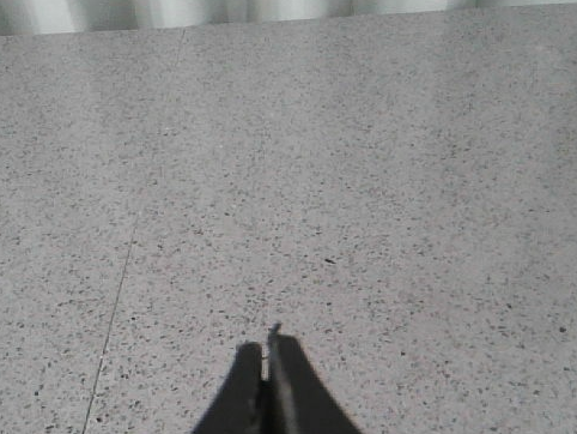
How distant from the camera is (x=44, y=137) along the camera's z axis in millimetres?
463

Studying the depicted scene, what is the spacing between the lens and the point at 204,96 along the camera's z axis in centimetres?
50.5

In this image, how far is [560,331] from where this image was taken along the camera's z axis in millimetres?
309

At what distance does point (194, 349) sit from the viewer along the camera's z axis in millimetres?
304

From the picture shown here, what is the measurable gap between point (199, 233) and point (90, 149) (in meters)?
0.138

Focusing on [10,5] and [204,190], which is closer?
[204,190]

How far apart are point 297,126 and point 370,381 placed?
0.772 feet

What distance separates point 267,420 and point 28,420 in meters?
0.233

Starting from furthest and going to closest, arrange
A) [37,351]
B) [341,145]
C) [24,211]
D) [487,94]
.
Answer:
[487,94]
[341,145]
[24,211]
[37,351]

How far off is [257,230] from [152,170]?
0.104 m

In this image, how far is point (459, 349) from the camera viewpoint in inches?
11.86

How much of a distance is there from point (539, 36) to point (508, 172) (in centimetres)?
22.5

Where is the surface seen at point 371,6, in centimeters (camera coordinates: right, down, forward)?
(8.8, -22.3, 63.7)

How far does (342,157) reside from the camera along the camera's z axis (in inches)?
16.96

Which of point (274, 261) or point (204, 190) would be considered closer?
point (274, 261)

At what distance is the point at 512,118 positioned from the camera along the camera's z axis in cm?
46.3

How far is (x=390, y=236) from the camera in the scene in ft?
1.199

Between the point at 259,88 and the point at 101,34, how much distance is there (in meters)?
0.211

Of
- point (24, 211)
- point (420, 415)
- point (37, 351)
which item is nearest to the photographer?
point (420, 415)

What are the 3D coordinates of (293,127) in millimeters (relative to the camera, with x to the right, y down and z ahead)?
(4, -70, 464)

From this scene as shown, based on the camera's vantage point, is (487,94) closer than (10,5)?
Yes

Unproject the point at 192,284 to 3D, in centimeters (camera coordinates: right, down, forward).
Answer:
(-5.6, 3.9, 33.9)

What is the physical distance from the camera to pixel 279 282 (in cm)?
33.9
